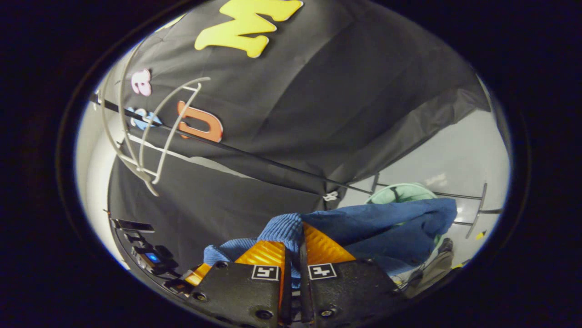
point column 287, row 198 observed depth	91 centimetres
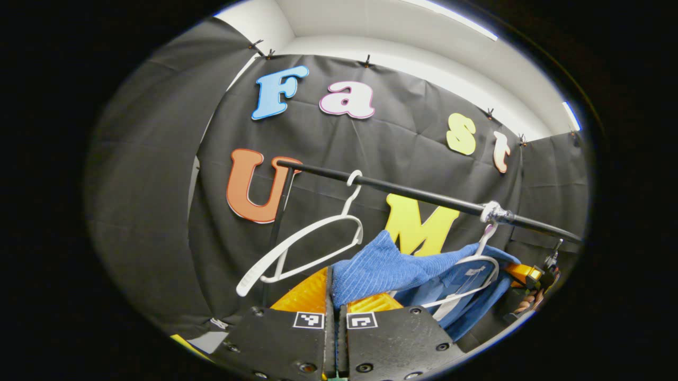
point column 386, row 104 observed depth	57 centimetres
